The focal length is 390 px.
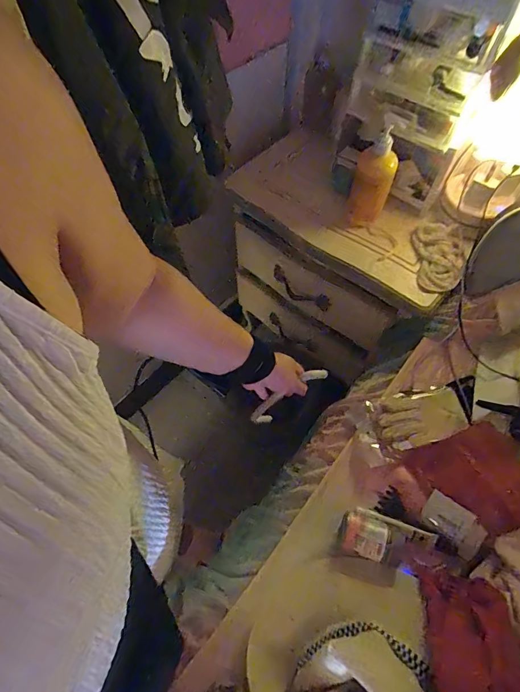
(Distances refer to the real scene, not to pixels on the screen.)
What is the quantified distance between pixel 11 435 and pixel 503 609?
1.978ft

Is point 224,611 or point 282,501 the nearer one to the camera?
point 224,611

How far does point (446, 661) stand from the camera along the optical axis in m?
0.469

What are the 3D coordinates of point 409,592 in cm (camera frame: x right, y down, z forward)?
(20.5, 33.7, 53.2)

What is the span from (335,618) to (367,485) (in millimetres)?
190

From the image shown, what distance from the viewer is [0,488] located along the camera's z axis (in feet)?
0.456

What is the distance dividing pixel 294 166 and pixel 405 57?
11.62 inches

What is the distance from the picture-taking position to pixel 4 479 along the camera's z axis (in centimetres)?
14.0

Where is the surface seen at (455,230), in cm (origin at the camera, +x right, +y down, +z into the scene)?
(37.9, -22.5, 75.6)

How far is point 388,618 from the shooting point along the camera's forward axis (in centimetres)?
51.4

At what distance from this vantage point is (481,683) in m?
0.442

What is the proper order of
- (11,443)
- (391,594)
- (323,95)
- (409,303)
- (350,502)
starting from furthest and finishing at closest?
1. (323,95)
2. (409,303)
3. (350,502)
4. (391,594)
5. (11,443)

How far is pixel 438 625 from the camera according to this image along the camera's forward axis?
1.628 ft

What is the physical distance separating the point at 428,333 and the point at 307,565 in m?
0.457

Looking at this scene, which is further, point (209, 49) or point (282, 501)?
point (282, 501)

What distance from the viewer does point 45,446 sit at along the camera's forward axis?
0.155 meters

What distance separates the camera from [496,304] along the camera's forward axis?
2.305 ft

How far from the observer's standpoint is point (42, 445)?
6.07 inches

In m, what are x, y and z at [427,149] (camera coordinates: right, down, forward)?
(0.320, -0.376, 0.743)

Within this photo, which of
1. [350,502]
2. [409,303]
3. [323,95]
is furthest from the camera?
[323,95]

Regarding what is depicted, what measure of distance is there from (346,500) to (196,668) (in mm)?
305

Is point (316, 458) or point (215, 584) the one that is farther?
point (316, 458)

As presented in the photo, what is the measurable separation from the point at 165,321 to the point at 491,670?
0.538 meters
